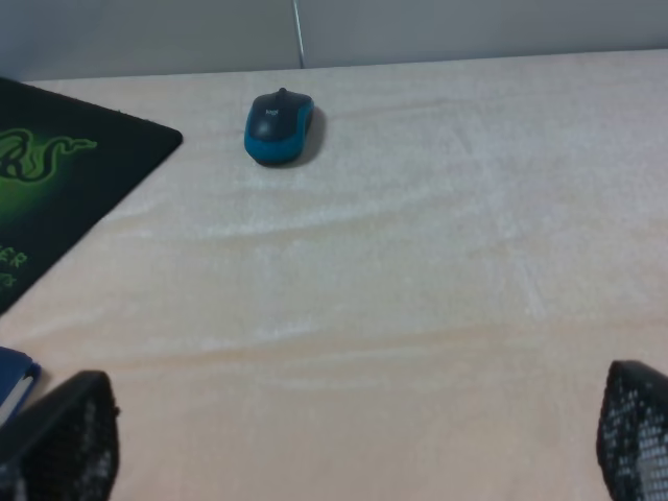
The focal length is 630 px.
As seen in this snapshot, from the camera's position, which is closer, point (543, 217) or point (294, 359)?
point (294, 359)

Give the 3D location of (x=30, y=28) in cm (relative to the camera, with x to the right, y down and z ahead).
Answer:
(-30.8, -23.1, 65.0)

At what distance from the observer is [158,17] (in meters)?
0.639

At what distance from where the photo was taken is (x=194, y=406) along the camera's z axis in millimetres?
407

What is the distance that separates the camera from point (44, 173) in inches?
22.76

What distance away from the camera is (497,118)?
0.585 m

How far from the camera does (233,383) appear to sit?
41.6 cm

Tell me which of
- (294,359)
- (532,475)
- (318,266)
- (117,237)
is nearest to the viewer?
(532,475)

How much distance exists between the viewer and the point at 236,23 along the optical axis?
64.2 centimetres

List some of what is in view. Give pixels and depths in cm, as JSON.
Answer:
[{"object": "mouse", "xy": [277, 125], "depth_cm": 54.7}]

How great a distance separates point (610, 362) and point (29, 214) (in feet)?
1.532

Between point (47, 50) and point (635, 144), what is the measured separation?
584 mm

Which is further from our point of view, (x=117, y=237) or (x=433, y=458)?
(x=117, y=237)

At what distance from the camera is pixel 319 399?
40.3cm

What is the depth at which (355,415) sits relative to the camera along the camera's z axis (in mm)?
393

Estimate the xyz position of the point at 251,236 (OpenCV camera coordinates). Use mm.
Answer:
(-65, -15, 508)

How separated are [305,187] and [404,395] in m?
0.216

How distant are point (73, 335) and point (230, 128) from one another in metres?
0.253
